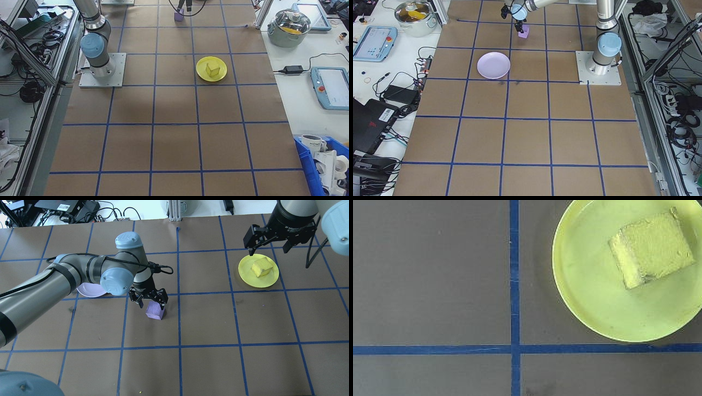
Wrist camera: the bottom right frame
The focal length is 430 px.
Not the length, the width: how wide is the yellow block located at <653, 247>? Answer: I'd estimate 7.4 centimetres.
Distance, the yellow plate located at <583, 272> to the yellow block located at <653, 247>? Answer: The distance is about 8.6 centimetres.
